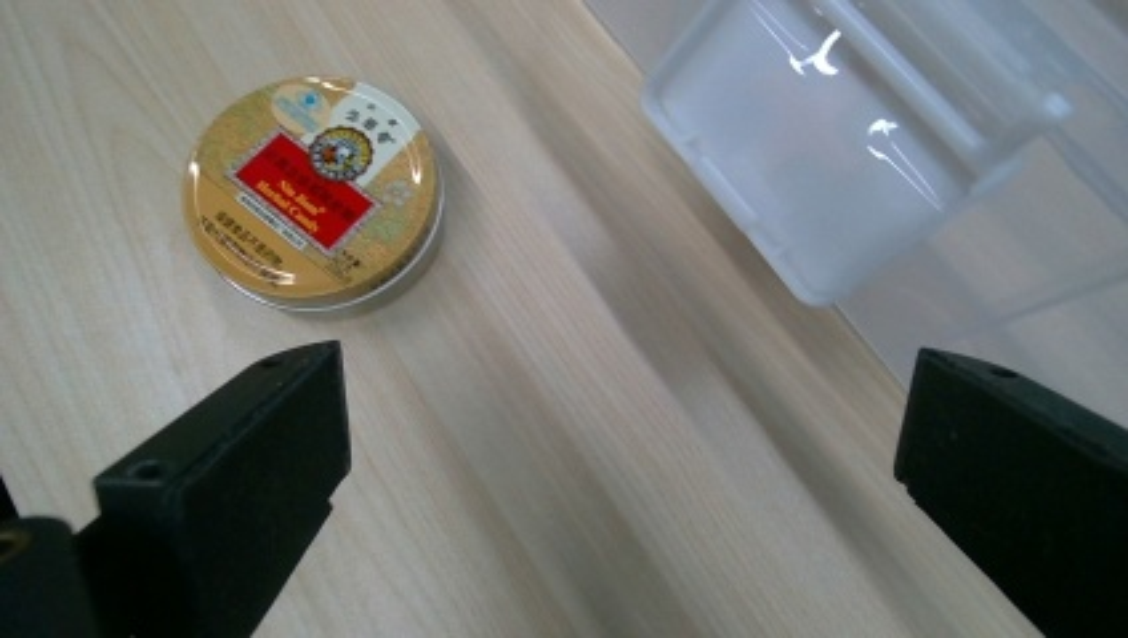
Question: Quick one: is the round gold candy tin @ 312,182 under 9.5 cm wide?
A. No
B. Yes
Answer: B

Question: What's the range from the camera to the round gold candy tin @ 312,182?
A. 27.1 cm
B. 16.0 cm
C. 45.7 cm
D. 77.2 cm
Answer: B

